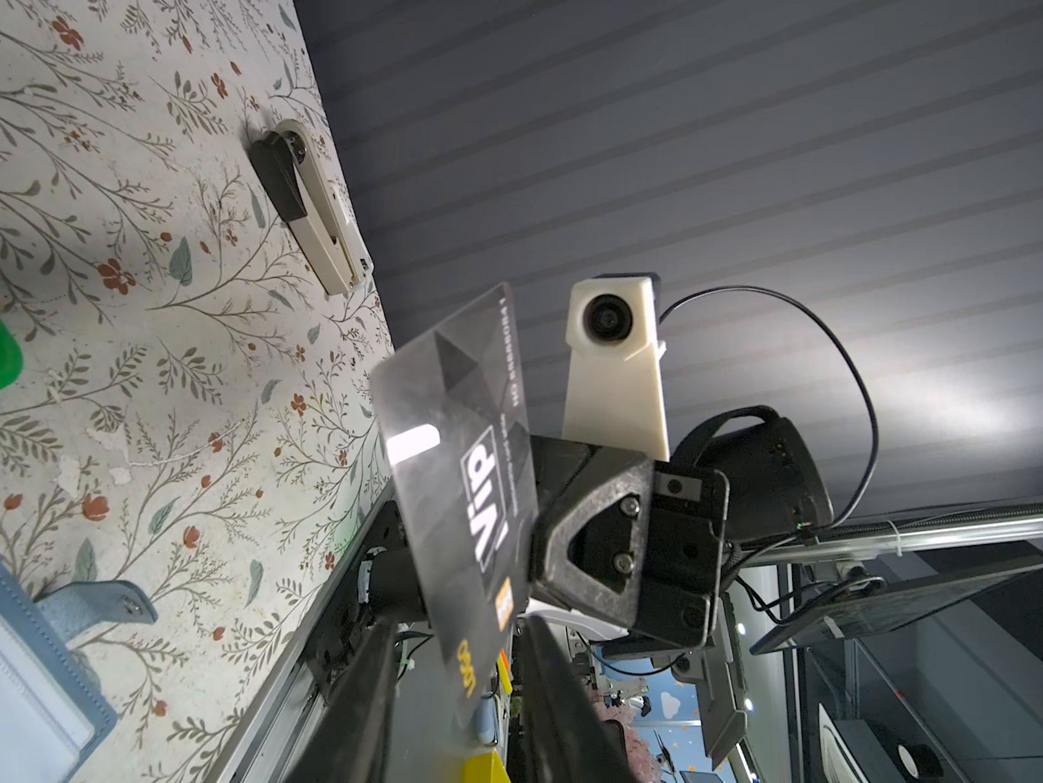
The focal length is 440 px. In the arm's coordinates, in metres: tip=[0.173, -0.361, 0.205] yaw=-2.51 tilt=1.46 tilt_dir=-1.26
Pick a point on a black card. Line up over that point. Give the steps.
Black card: at (450, 398)
Going straight down, the gripper lands at: (453, 646)
Gap right in the image ≈ -0.038 m
Gap up in the image ≈ 0.031 m
Image right, in the arm's axes = (cos(yaw), sin(yaw)) = (cos(-2.51), sin(-2.51)) = (-0.807, -0.590)
Image up, in the arm's axes = (-sin(yaw), cos(yaw)) = (0.590, -0.807)
Move = gap right * image right + gap up * image up = -0.038 * (-0.807, -0.590) + 0.031 * (0.590, -0.807) = (0.049, -0.003) m
Target = tip + move = (0.173, -0.361) + (0.049, -0.003) = (0.222, -0.364) m
Distance to move = sqrt(0.049^2 + (-0.003)^2) = 0.049 m
Already lined up (within 0.02 m)? 0.049 >= 0.02, so no
